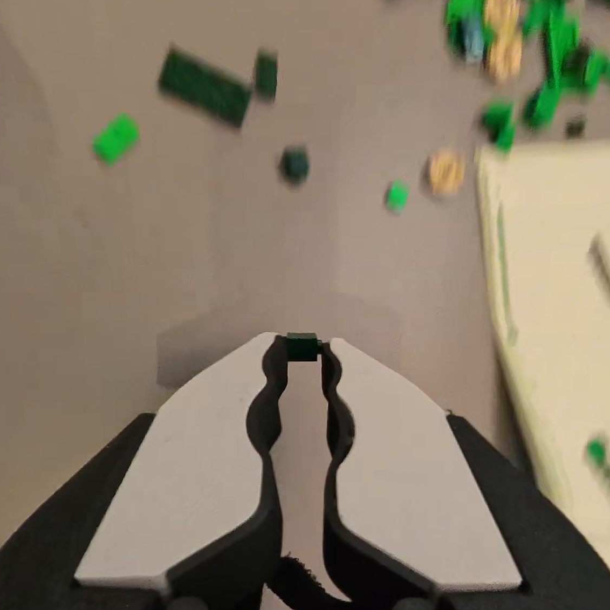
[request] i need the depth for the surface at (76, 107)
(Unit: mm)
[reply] 167 mm.
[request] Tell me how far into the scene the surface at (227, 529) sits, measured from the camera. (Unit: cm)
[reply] 6.4 cm.
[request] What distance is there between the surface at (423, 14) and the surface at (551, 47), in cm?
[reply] 6.3 cm.
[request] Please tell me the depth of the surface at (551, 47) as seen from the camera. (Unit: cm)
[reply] 22.1 cm.
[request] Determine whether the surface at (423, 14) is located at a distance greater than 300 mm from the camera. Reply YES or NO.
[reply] NO.
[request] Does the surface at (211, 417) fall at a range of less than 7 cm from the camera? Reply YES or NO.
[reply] NO.
